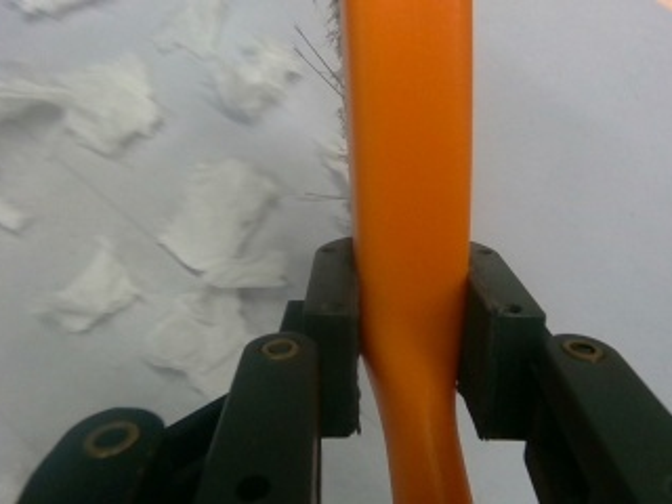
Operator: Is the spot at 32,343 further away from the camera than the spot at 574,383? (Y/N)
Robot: Y
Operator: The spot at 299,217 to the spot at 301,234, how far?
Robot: It's about 0.9 cm.
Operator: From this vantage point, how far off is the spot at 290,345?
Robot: Maybe 7.4 cm.
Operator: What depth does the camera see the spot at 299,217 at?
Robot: Estimated at 22.0 cm.
